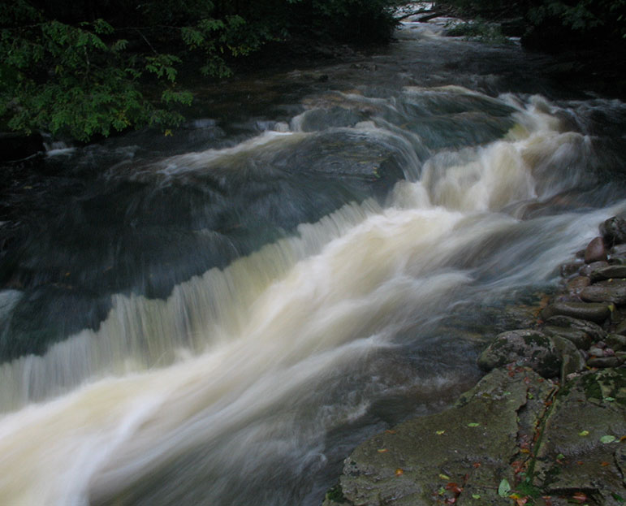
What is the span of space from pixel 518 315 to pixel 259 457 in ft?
10.0

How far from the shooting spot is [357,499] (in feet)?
10.2

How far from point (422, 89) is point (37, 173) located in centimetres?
801

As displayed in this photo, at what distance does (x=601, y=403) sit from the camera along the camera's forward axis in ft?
11.4

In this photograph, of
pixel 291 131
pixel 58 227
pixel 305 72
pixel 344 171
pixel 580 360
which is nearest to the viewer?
pixel 580 360

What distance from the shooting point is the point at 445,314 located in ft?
18.5

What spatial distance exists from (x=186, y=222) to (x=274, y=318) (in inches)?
75.6

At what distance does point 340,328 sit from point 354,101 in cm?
613

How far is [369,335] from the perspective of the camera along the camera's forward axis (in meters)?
5.57

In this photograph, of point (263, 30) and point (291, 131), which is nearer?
point (291, 131)

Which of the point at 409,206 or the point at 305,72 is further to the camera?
the point at 305,72

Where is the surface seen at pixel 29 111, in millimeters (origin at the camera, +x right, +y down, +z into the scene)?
(-3595, -1792, 6375)

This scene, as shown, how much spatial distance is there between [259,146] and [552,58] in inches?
383

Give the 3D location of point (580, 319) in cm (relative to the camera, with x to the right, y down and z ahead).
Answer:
(255, 63, 479)

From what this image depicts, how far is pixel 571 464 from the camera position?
119 inches

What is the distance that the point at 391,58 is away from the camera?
14.4 meters

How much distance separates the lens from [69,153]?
9070 millimetres

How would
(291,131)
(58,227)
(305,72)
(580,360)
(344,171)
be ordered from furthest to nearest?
(305,72) → (291,131) → (344,171) → (58,227) → (580,360)

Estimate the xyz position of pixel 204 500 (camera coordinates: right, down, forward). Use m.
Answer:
(-0.83, 1.88, 3.81)

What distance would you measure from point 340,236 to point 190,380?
3103 mm

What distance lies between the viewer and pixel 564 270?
6043mm

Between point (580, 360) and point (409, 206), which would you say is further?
point (409, 206)

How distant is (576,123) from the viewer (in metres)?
10.2
